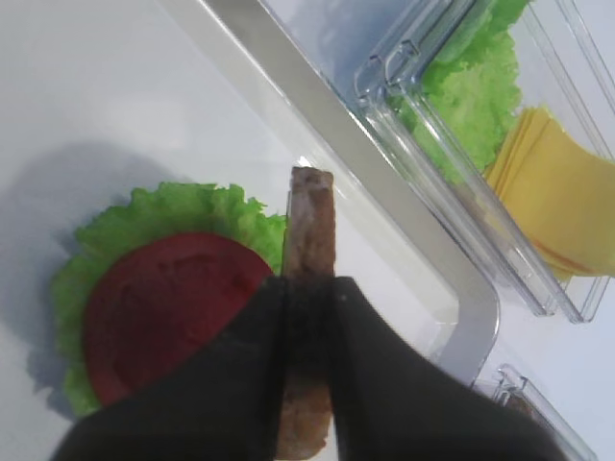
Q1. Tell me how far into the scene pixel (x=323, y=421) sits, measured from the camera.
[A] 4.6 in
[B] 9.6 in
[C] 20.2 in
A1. [A] 4.6 in

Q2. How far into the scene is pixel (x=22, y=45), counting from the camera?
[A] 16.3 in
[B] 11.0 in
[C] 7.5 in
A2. [C] 7.5 in

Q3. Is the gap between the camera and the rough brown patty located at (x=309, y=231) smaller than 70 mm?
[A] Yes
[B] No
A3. [B] No

